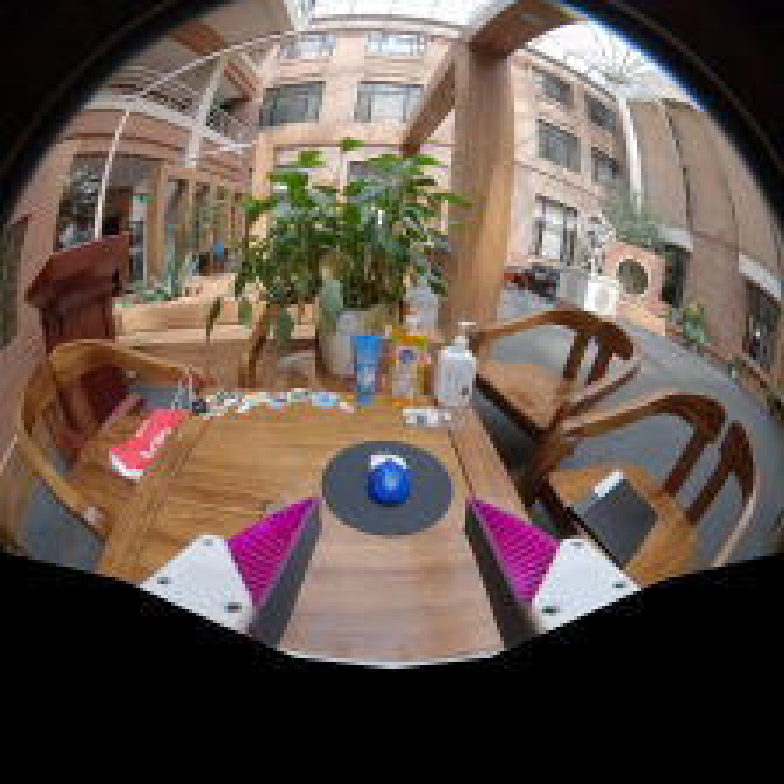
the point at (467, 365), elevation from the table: 10 cm.
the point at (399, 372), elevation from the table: 8 cm.
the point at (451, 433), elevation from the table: 0 cm.
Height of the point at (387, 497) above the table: 2 cm.
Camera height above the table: 37 cm.
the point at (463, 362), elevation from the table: 11 cm.
